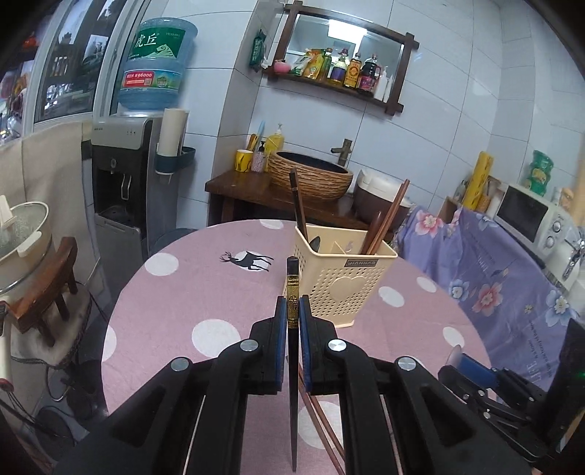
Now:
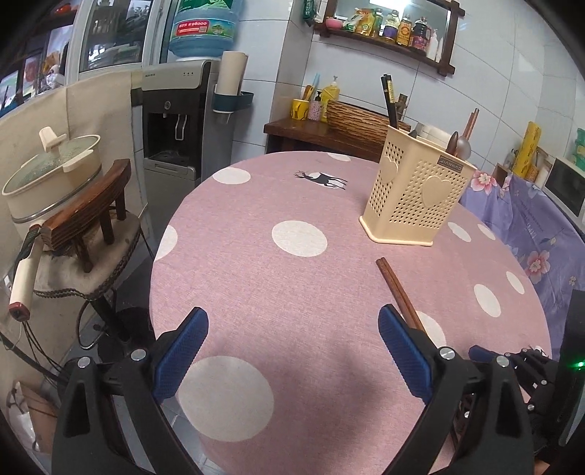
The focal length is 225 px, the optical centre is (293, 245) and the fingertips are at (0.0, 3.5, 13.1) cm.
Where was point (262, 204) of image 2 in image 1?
[185, 300]
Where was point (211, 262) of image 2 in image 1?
[143, 365]
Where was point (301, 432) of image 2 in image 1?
out of view
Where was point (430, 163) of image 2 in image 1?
[336, 268]
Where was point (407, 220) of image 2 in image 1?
[319, 313]
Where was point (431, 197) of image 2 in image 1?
[342, 293]
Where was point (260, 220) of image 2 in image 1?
[182, 320]
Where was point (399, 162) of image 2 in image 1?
[302, 270]
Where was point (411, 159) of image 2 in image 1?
[313, 270]
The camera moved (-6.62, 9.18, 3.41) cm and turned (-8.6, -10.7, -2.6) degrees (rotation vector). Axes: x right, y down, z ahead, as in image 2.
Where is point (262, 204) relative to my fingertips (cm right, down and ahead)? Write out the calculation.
Match in image 1: (185, 300)
Lens distortion: too large to triangulate
Depth by eye ~ 32.6 cm
Right of the camera = (x - centre x) * depth / focal length = (262 - 293) * 32.6 / 225 = -4.5 cm
Down from the camera = (y - centre y) * depth / focal length = (204 - 245) * 32.6 / 225 = -5.9 cm
Offset = (right, down, depth) - fingertips = (-4.5, -5.9, 32.6) - (0.0, 3.5, 13.1) = (-4.5, -9.4, 19.5) cm
Between the fingers? no
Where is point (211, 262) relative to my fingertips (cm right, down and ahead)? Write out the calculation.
Match in image 1: (143, 365)
Lens distortion: too large to triangulate
Depth by eye ~ 22.5 cm
Right of the camera ~ -8.6 cm
Down from the camera ~ 1.8 cm
Offset = (right, down, depth) - fingertips = (-8.6, 1.8, 22.5) - (0.0, 3.5, 13.1) = (-8.6, -1.7, 9.4) cm
Between the fingers? no
